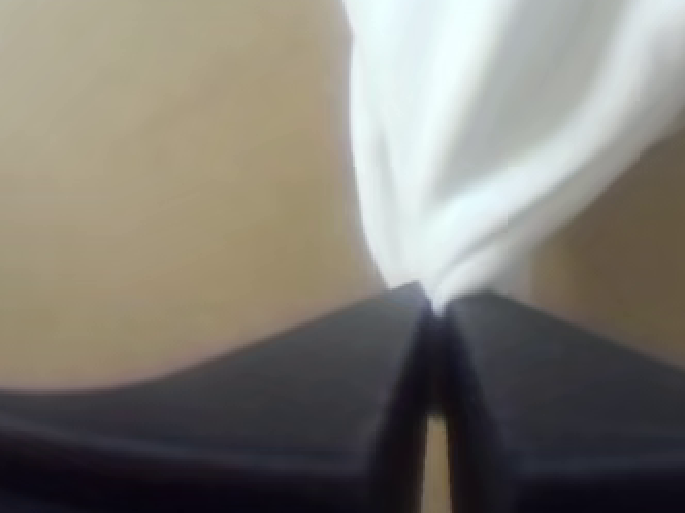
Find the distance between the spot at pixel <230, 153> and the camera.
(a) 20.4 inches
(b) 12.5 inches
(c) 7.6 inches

c

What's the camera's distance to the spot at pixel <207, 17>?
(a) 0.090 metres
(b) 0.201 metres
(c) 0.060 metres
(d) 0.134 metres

b

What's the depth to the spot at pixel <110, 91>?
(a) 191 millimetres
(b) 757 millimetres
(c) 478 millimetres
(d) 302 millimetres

a

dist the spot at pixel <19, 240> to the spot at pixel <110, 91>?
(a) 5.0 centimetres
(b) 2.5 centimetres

a

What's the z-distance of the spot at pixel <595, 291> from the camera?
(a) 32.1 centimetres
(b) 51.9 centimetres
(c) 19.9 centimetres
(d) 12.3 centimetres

c

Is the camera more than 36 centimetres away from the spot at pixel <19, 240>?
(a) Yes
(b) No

b

